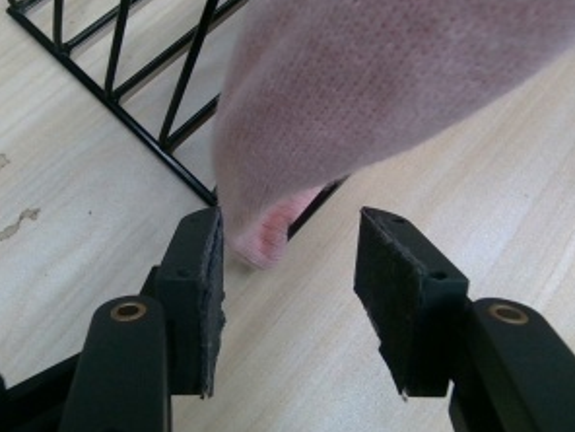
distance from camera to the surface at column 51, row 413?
6.1 cm or so.
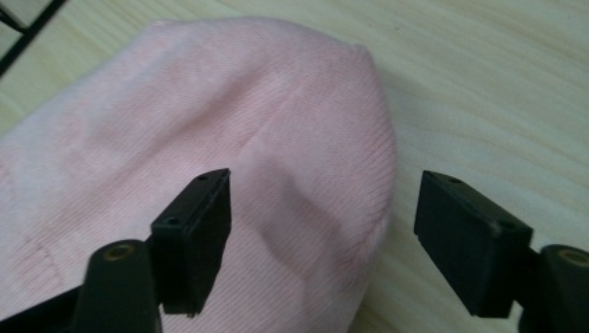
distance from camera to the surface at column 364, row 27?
15.5 cm or so.
